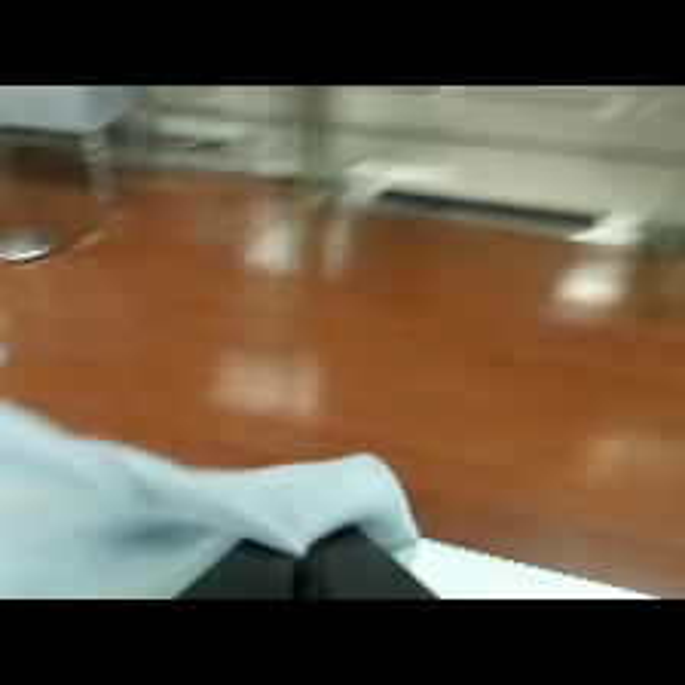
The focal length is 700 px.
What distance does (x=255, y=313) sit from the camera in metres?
1.210

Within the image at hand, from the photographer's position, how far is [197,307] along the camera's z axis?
4.034 ft

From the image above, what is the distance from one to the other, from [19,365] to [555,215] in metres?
1.061

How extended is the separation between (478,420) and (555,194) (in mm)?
717

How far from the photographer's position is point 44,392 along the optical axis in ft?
3.496

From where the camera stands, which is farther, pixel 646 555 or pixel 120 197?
pixel 120 197

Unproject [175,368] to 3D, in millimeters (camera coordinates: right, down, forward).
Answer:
(-191, -19, 1103)

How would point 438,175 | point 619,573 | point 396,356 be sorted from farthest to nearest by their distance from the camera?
point 438,175
point 396,356
point 619,573

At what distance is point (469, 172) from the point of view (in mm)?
1509

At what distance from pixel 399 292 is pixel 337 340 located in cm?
18.0

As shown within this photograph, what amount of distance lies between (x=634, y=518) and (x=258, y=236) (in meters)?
0.861

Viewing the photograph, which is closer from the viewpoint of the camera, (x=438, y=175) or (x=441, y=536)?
(x=441, y=536)

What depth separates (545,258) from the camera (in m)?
1.320

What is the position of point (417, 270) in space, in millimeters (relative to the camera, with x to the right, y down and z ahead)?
(223, -204, 1300)

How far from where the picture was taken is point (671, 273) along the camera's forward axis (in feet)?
4.160

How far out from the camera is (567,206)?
1444 millimetres

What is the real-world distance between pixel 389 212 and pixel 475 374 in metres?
0.522

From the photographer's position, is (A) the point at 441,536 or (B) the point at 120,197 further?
(B) the point at 120,197

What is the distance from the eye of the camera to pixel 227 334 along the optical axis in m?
1.168

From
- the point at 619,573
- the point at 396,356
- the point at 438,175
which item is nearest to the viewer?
the point at 619,573

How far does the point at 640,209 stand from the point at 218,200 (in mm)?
876

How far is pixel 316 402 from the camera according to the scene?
1.038 metres

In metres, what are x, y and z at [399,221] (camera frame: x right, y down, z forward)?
(0.208, -0.325, 1.433)
